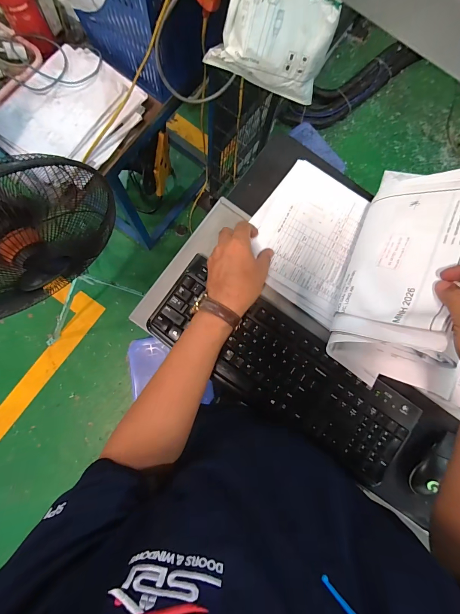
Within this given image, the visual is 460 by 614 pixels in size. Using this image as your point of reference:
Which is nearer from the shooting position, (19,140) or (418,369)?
(418,369)

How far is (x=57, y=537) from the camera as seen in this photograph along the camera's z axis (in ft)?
0.752

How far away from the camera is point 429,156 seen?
6.111 feet

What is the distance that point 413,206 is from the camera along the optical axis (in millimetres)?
397

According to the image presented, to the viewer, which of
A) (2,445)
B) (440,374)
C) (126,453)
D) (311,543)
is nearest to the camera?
(311,543)

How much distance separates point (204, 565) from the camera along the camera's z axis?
0.190 m

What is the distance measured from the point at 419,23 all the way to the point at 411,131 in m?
2.058

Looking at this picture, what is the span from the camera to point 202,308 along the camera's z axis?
1.193 feet

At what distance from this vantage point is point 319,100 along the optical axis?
5.715 ft

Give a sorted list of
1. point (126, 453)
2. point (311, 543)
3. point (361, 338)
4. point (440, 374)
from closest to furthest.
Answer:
1. point (311, 543)
2. point (126, 453)
3. point (361, 338)
4. point (440, 374)

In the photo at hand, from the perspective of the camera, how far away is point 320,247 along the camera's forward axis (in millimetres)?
495

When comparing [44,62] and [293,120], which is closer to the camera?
[44,62]

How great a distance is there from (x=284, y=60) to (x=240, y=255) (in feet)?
1.416

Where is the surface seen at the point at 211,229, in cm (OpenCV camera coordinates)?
(-3.1, -12.9, 48.5)

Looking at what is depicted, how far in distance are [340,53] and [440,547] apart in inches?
98.31

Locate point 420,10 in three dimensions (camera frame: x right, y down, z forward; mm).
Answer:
(182, -284, 277)

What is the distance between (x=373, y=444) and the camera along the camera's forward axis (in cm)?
44.9

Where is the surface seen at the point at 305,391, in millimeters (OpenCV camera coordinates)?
(118, 132, 451)

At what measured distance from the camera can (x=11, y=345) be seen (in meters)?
1.460

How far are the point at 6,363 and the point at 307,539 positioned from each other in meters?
1.751

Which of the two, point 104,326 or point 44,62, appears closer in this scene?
point 44,62

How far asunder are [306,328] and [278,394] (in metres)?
0.118

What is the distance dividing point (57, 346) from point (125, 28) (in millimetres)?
1311
